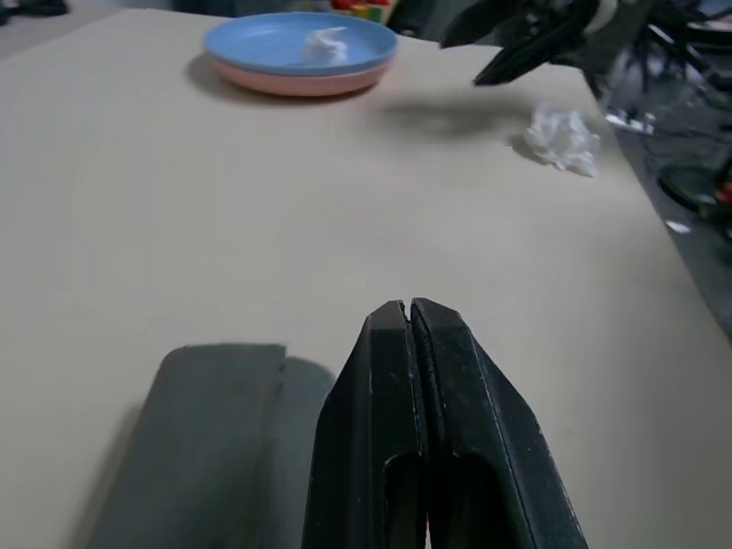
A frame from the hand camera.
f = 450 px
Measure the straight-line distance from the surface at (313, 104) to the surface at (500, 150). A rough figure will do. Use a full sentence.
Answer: The Euclidean distance from the surface at (313, 104) to the surface at (500, 150) measures 0.16 metres.
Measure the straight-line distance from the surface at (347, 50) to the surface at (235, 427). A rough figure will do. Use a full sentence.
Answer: The Euclidean distance from the surface at (347, 50) to the surface at (235, 427) measures 0.44 metres.
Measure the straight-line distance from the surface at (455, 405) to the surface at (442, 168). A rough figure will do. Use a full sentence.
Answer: The Euclidean distance from the surface at (455, 405) to the surface at (442, 168) measures 0.29 metres.
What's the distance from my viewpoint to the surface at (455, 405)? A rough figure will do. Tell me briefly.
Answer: The camera depth at the surface at (455, 405) is 0.06 metres.
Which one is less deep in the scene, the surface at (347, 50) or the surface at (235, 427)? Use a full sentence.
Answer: Comparing the surface at (347, 50) with the surface at (235, 427), the nearer to the camera is the surface at (235, 427).
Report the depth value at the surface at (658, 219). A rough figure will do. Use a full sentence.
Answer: In camera coordinates, the surface at (658, 219) has a depth of 0.31 metres.
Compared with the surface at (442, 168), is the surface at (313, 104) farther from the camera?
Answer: yes
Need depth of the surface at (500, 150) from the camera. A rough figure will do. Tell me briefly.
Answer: The surface at (500, 150) is at a depth of 0.36 metres.
